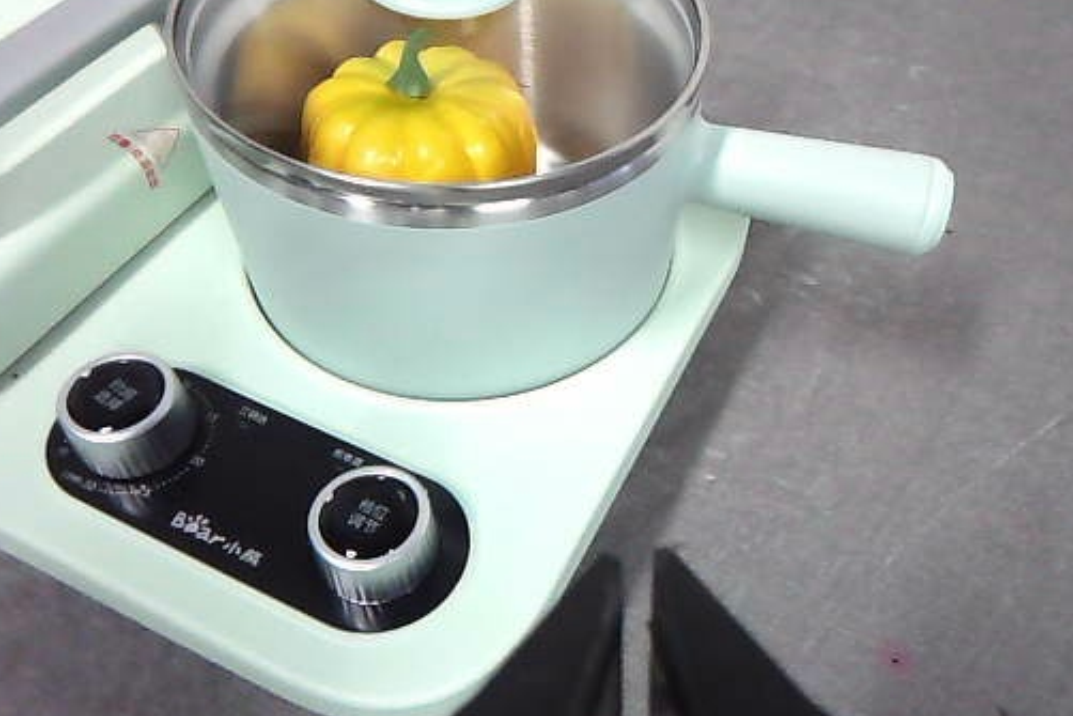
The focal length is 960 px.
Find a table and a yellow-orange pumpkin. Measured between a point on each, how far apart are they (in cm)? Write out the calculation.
Table: at (1044, 443), depth ≈ 39.0 cm
Yellow-orange pumpkin: at (417, 116), depth ≈ 32.1 cm
Difference across the image ≈ 26.4 cm
Depth difference = 39.0 - 32.1 = 6.9 cm
Total distance = sqrt(difference across the image^2 + depth difference^2) = sqrt(26.4^2 + 6.9^2) = 27.3 cm
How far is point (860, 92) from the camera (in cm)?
52.5
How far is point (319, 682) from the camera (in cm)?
25.4
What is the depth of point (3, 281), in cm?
29.2
